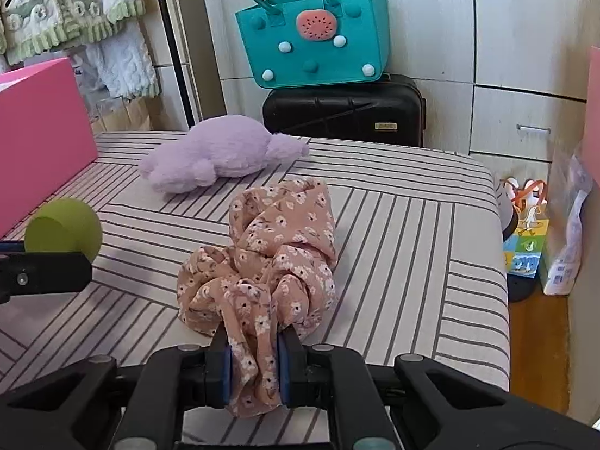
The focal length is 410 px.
### Horizontal direction for moving the black suitcase at [383, 110] to the pink floral cloth at [278, 259]? (left/right)
A. left
B. right
A

### In relation to the lilac plush toy, is the olive-green soft cylinder right or left in the image?
A. right
B. left
B

### To get the lilac plush toy onto the teal felt bag at [302, 38], is the required image direction down or up?
A. down
B. up
B

